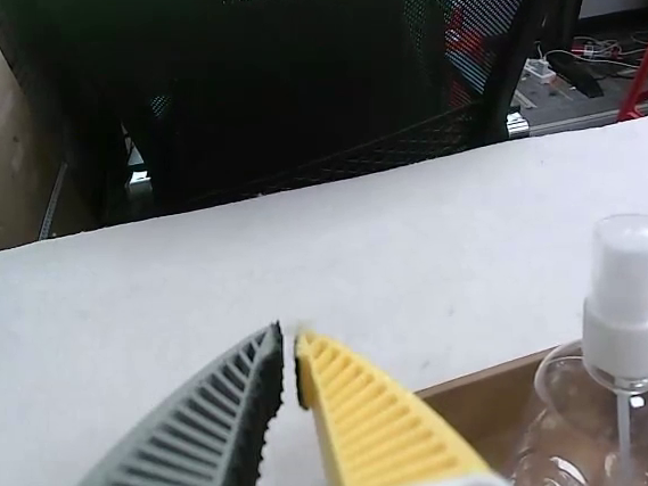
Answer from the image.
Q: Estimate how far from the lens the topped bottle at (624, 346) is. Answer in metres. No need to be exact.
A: 0.15
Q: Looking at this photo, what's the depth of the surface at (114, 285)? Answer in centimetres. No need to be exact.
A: 39
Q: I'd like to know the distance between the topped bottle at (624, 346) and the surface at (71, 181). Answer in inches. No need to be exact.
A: 76
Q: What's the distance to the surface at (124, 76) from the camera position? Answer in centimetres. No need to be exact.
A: 57
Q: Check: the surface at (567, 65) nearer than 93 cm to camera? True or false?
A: false
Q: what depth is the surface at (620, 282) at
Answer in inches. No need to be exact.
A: 6
